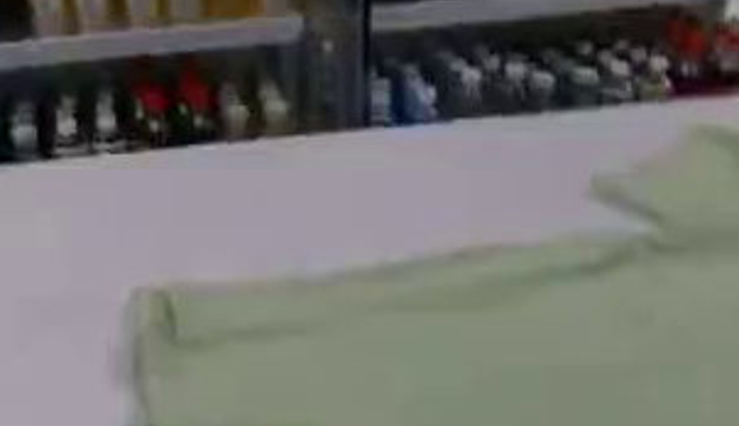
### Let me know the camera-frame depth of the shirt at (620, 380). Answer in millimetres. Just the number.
399

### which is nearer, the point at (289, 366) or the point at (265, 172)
point at (289, 366)

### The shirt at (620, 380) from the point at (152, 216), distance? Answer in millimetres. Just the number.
309

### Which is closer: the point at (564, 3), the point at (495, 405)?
point at (495, 405)

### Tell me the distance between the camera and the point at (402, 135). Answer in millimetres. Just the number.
684

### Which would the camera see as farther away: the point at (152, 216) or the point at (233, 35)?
point at (233, 35)

